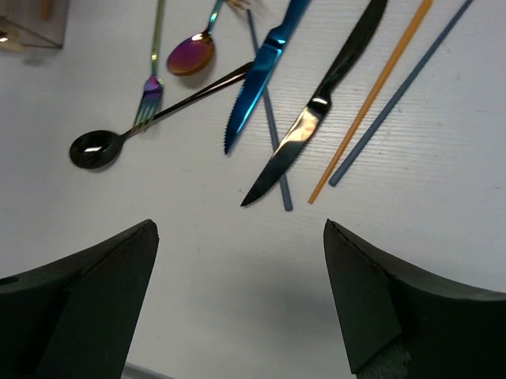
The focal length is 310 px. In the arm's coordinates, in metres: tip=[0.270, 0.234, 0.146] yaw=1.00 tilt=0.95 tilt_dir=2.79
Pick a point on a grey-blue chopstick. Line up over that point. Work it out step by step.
Grey-blue chopstick: pixel (337, 175)
Going straight down, the gripper lands at: (288, 217)
Offset right in the picture ≈ 0.042 m
Offset up in the picture ≈ 0.036 m
Picture right, in the arm's axes = (cos(yaw), sin(yaw)) = (cos(1.00), sin(1.00)) = (0.540, 0.841)
Picture up, in the arm's axes = (-sin(yaw), cos(yaw)) = (-0.841, 0.540)
Move = offset right * picture right + offset up * picture up = 0.042 * (0.540, 0.841) + 0.036 * (-0.841, 0.540) = (-0.008, 0.055) m
New position = tip + move = (0.270, 0.234) + (-0.008, 0.055) = (0.262, 0.289) m
Distance to move = sqrt((-0.008)^2 + 0.055^2) = 0.056 m
Already lined up (within 0.02 m)? 0.056 >= 0.02, so no
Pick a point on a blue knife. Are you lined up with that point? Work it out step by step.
Blue knife: pixel (269, 53)
Going straight down, the gripper lands at: (288, 217)
Offset right in the picture ≈ -0.016 m
Offset up in the picture ≈ 0.145 m
Picture right, in the arm's axes = (cos(yaw), sin(yaw)) = (cos(1.00), sin(1.00)) = (0.540, 0.841)
Picture up, in the arm's axes = (-sin(yaw), cos(yaw)) = (-0.841, 0.540)
Move = offset right * picture right + offset up * picture up = -0.016 * (0.540, 0.841) + 0.145 * (-0.841, 0.540) = (-0.131, 0.065) m
New position = tip + move = (0.270, 0.234) + (-0.131, 0.065) = (0.139, 0.299) m
Distance to move = sqrt((-0.131)^2 + 0.065^2) = 0.146 m
Lined up (within 0.02 m)? 0.146 >= 0.02, so no
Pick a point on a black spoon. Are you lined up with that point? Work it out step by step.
Black spoon: pixel (96, 149)
Going straight down, the gripper lands at: (288, 217)
Offset right in the picture ≈ -0.193 m
Offset up in the picture ≈ 0.064 m
Picture right, in the arm's axes = (cos(yaw), sin(yaw)) = (cos(1.00), sin(1.00)) = (0.540, 0.841)
Picture up, in the arm's axes = (-sin(yaw), cos(yaw)) = (-0.841, 0.540)
Move = offset right * picture right + offset up * picture up = -0.193 * (0.540, 0.841) + 0.064 * (-0.841, 0.540) = (-0.158, -0.128) m
New position = tip + move = (0.270, 0.234) + (-0.158, -0.128) = (0.112, 0.106) m
Distance to move = sqrt((-0.158)^2 + (-0.128)^2) = 0.203 m
Lined up (within 0.02 m)? 0.203 >= 0.02, so no
